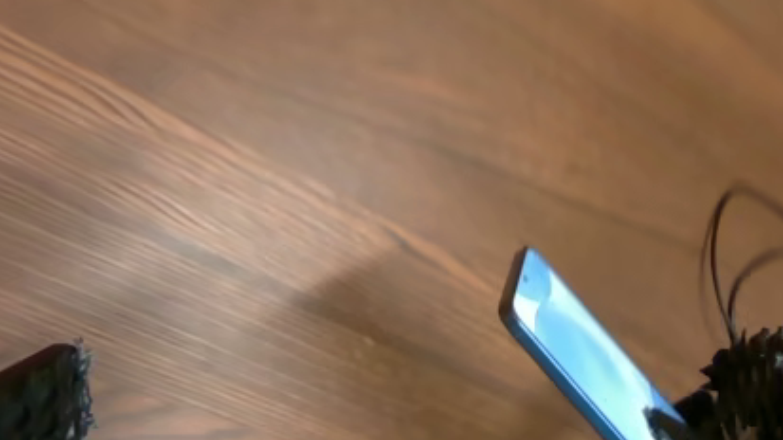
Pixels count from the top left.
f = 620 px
Input: Lateral offset direction of the phone at pixel x=565, y=340 relative to the TCP: left or right?
Output: right
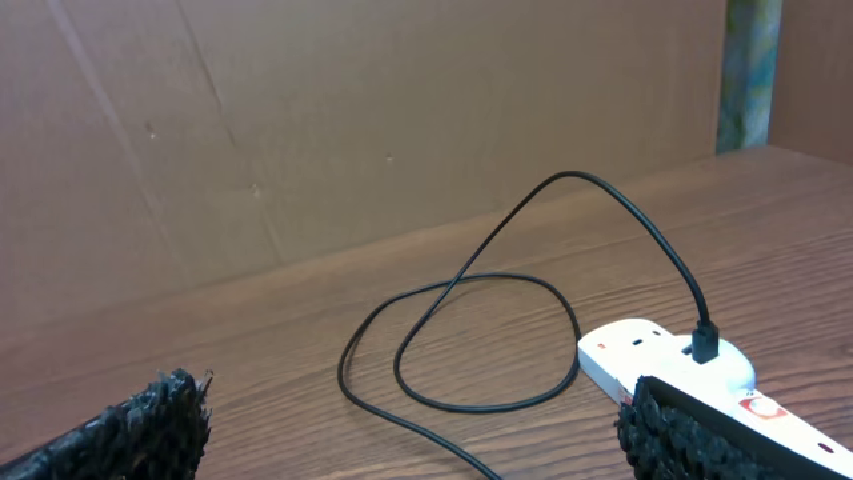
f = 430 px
Input: Lateral offset direction of the black plug at pixel x=707, y=334 relative to the TCP: left or right?
Output: right
